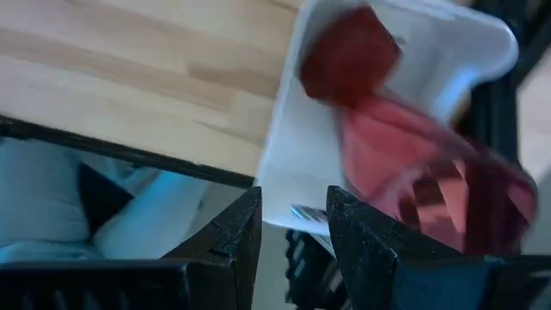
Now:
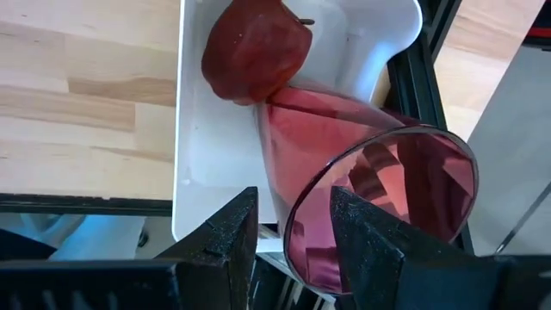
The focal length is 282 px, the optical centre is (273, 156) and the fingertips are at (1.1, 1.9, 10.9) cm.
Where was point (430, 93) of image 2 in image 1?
[507, 124]
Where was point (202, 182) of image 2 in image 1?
[278, 167]
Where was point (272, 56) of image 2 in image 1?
[363, 68]
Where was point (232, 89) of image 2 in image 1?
[323, 91]
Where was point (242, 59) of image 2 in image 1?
[336, 68]
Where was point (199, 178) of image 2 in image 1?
[276, 162]
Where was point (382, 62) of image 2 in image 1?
[464, 87]
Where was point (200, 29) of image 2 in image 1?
[304, 36]
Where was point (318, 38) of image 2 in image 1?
[407, 56]
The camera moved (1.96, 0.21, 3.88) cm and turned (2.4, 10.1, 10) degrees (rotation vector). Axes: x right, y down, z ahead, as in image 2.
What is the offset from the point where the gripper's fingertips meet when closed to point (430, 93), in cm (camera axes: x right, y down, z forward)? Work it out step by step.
In image 1: (507, 124)
Lens distortion: small
Corrected for the turn = (507, 124) rotated by (-2.4, -10.1, -10) degrees = (426, 107)
Shift in y = 107 - 93 = 14 px
Pixels from centre = 107 - 156 = -49 px
Depth = (focal length * move down - pixels from centre * move ahead) / shift = (282 * 0.21 - (-49) * 3.88) / 14 = (59.22 - (-190.12)) / 14 = 249.34 / 14 = 17.8 cm
Right of the camera = (x - centre x) * depth / focal length = (430 - 273) * 17.8 / 282 = 9.9 cm
Down from the camera = (y - centre y) * depth / focal length = (93 - 156) * 17.8 / 282 = -4.0 cm
Offset = (right, down, depth) - fingertips = (9.9, -4.0, 17.8) - (1.1, 1.9, 10.9) = (8.8, -5.9, 6.9) cm
If I closed now, would that point be between the fingertips? no
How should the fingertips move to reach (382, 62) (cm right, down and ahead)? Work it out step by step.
In image 1: (464, 87)
Lens distortion: small
Corrected for the turn = (464, 87) rotated by (-2.4, -10.1, -10) degrees = (385, 80)
Shift in y = 80 - 62 = 18 px
Pixels from centre = 80 - 156 = -76 px
Depth = (focal length * move down - pixels from centre * move ahead) / shift = (282 * 0.21 - (-76) * 3.88) / 18 = (59.22 - (-294.88)) / 18 = 354.1 / 18 = 19.7 cm
Right of the camera = (x - centre x) * depth / focal length = (382 - 273) * 19.7 / 282 = 7.6 cm
Down from the camera = (y - centre y) * depth / focal length = (62 - 156) * 19.7 / 282 = -6.6 cm
Offset = (right, down, depth) - fingertips = (7.6, -6.6, 19.7) - (1.1, 1.9, 10.9) = (6.5, -8.5, 8.8) cm
If I closed now, would that point be between the fingertips? no
